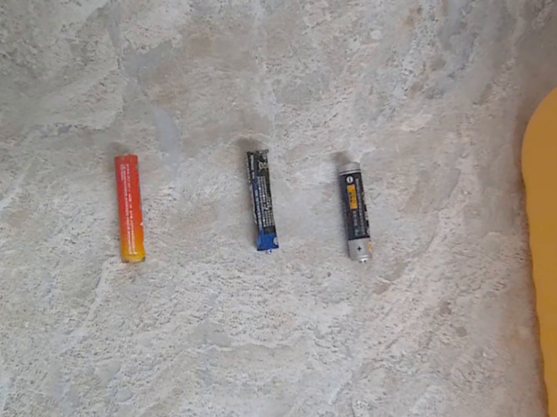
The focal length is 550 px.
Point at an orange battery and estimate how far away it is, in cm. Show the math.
Position in the image: (133, 242)
Edge pixels: (126, 155), (133, 262)
Size in pixels = √((133 − 126)² + (262 − 155)²) = 107 px
Actual size ≈ 4.2 cm
Depth = focal length × actual size ÷ size in pixels = 550 × 4.2 ÷ 107 = 21.6 cm
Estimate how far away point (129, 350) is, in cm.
23.5
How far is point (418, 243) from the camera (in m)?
0.26
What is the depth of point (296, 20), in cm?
25.9
